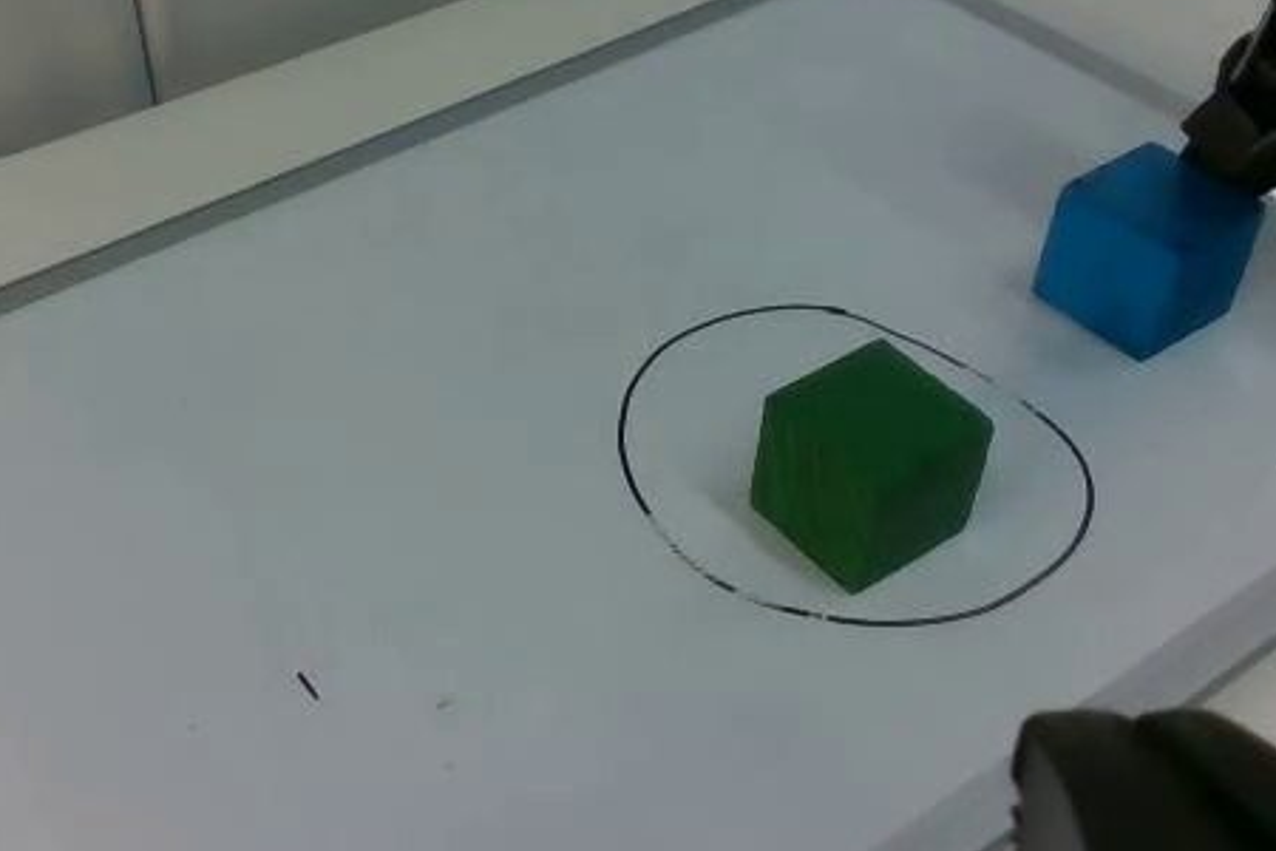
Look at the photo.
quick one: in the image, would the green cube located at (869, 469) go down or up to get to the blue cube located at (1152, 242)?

Up

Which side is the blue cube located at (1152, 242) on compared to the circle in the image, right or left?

Right

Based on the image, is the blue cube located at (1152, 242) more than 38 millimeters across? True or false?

True

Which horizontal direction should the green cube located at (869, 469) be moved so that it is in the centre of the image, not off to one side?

Left

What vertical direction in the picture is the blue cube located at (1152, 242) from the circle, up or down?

Up

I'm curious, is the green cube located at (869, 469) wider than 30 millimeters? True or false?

True

